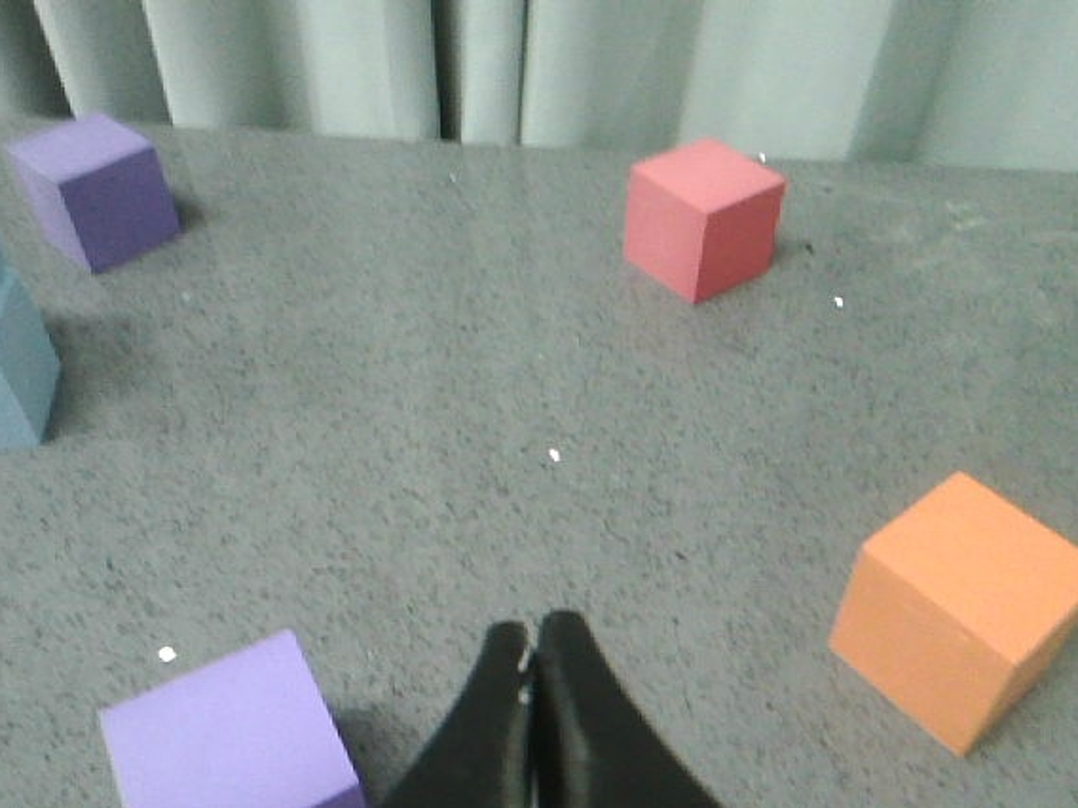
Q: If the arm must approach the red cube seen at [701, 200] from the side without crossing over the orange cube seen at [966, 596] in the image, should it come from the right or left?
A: Left
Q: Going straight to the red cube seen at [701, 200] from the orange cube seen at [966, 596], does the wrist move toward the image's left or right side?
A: Left
